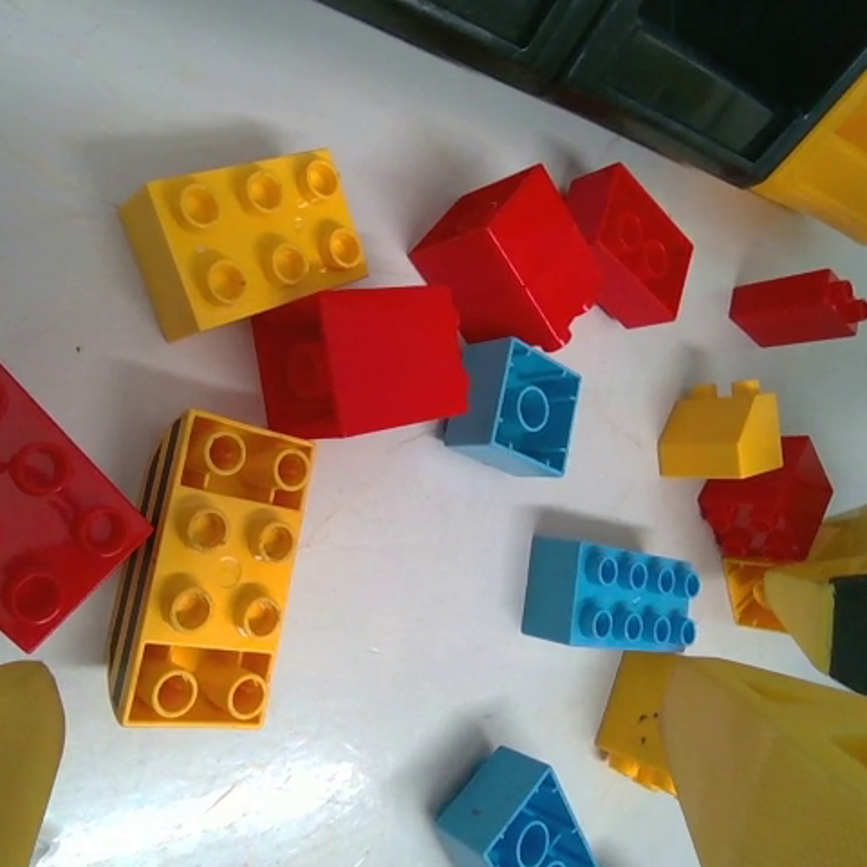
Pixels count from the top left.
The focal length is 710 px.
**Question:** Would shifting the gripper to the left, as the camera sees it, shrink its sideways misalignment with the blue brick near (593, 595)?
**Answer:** no

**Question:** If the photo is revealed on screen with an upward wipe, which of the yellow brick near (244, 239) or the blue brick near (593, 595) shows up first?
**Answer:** the blue brick

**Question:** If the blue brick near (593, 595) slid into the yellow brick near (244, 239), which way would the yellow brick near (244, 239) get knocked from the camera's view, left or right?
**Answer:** left

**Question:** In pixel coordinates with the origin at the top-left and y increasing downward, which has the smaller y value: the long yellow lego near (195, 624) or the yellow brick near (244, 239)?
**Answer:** the yellow brick

